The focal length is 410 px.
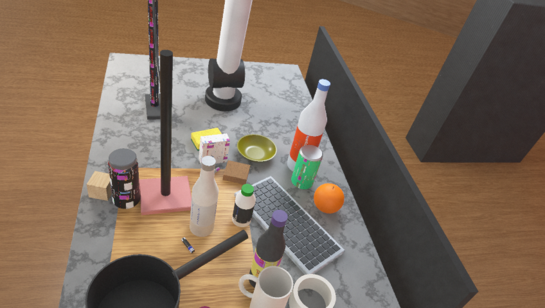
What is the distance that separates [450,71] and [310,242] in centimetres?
152.8

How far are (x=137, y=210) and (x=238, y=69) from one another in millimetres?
558

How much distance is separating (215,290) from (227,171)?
0.354 meters

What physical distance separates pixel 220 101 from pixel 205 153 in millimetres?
280

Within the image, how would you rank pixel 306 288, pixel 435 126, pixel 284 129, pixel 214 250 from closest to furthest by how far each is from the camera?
pixel 214 250 < pixel 306 288 < pixel 284 129 < pixel 435 126

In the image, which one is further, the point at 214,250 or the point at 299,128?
the point at 299,128

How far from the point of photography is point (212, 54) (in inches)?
112.79

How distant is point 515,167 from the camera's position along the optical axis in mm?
2509

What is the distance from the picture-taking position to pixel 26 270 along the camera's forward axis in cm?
149.1

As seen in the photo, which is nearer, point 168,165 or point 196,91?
point 168,165

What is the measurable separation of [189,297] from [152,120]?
24.24 inches

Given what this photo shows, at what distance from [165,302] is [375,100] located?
2.255 meters

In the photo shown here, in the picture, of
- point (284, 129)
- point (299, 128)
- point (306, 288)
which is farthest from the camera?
point (284, 129)

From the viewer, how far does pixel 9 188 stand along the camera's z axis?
1.741 m

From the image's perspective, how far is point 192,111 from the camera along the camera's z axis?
1356 millimetres

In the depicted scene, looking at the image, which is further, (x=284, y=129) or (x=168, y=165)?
(x=284, y=129)

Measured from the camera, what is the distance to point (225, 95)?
1.371 m

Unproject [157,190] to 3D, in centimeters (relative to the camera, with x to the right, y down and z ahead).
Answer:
(-29.9, 9.6, 106.2)

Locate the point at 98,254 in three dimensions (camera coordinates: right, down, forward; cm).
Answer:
(-39.1, 22.6, 91.7)

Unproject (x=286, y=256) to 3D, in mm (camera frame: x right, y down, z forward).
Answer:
(36, 252, 1002)

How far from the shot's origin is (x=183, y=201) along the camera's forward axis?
105.2 centimetres

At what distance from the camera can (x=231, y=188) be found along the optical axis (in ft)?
3.716

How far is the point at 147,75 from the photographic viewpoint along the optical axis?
1.462 m
